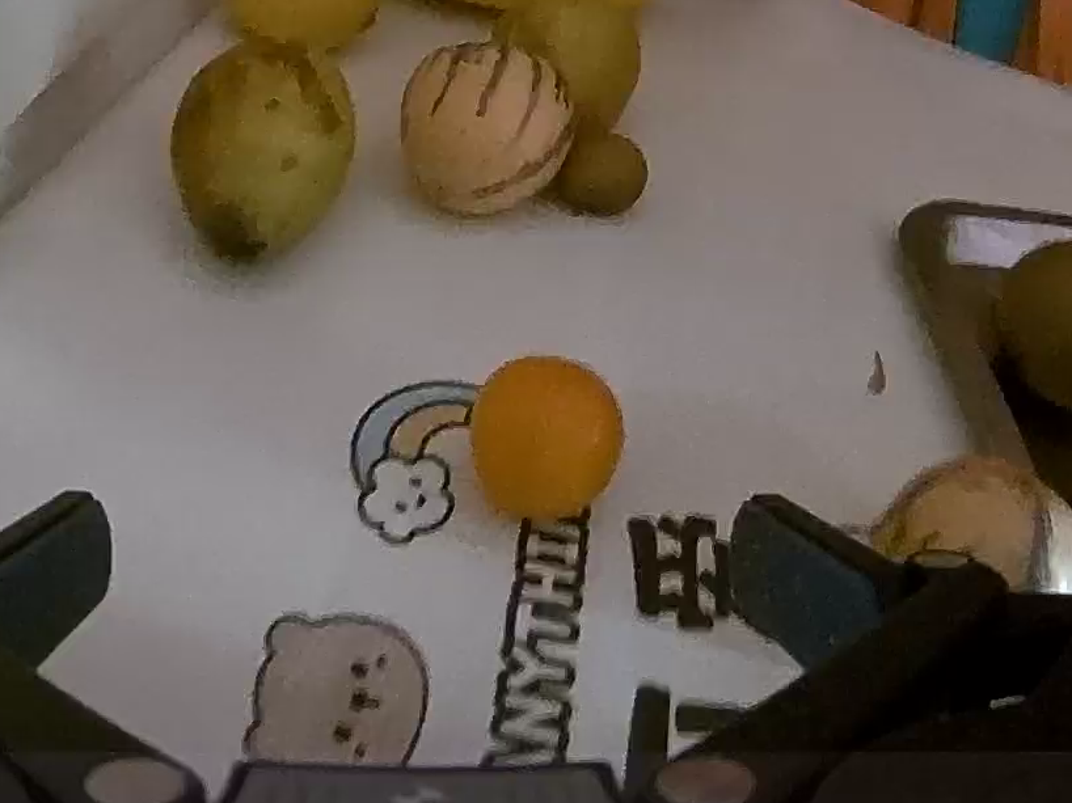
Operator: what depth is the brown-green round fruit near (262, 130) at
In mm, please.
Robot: It's 247mm away.
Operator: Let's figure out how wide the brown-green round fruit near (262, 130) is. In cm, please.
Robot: Just about 5cm.
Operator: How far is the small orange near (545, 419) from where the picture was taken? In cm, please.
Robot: The depth is 19cm.
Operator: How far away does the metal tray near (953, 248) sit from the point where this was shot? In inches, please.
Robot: The metal tray near (953, 248) sits about 12in away.
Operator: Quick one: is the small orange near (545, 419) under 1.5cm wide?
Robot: No.
